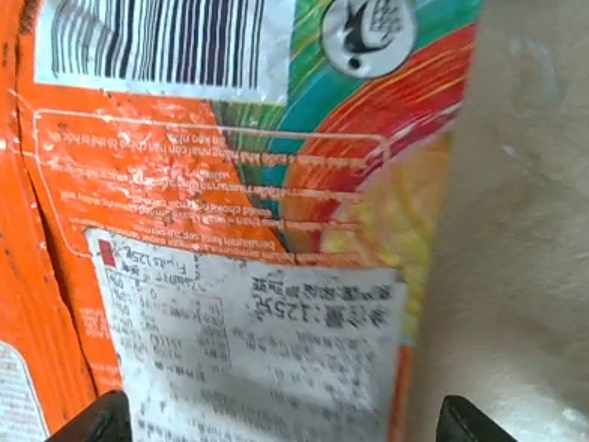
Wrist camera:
What's the depth to the point at column 586, row 438 in inches? Answer in a sentence. Answer: The distance between the camera and the point at column 586, row 438 comes out to 4.0 in.
Tell me the distance from the camera to the point at column 350, row 176. Report lengths in inches. Answer in a sentence. Answer: The distance from the camera to the point at column 350, row 176 is 3.0 in.
depth from camera for the point at column 397, row 93
Report lengths in inches. Answer in a sentence. Answer: Looking through the camera, the point at column 397, row 93 is about 2.8 in away.
From the camera's point of view, is the point at column 110, row 15 more than 6 in away? Reply YES or NO. Answer: NO
depth check: the point at column 526, row 172 vs the point at column 108, row 409, which is farther
Answer in a sentence. Answer: Given the point at column 526, row 172 and the point at column 108, row 409, the farther one from the lens is the point at column 526, row 172.
Measure the straight-line distance from the point at column 350, row 176 to the point at column 259, row 403. Report lengths in inches. Reply in plain English. Answer: Straight-line distance, the point at column 350, row 176 to the point at column 259, row 403: 1.7 in.
Need depth of the point at column 259, row 403 from the camera. Report lengths in inches. Answer in a sentence. Answer: From the lens, the point at column 259, row 403 is about 3.8 in away.
Give me the direct distance from the point at column 110, row 15 to the point at column 526, row 172. Report lengths in inches. Answer in a sentence. Answer: In the real scene, the point at column 110, row 15 and the point at column 526, row 172 are separated by 2.9 in, point to point.
